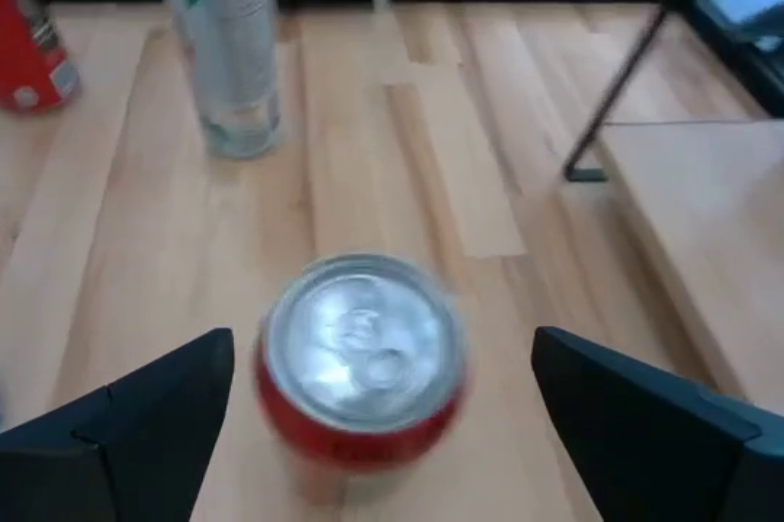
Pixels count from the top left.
the red can - width (centimetres): 5.9
